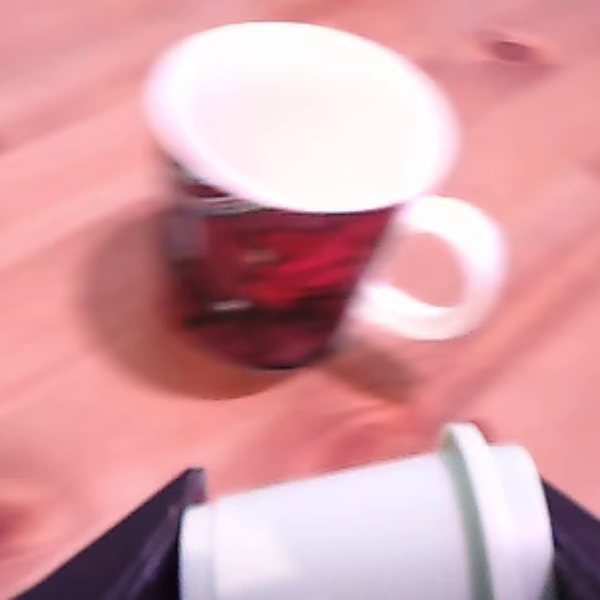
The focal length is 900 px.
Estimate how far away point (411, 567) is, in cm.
9.6
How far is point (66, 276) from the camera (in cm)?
29.8
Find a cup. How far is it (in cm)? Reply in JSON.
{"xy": [305, 142], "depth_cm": 30.1}
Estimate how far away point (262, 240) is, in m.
0.238
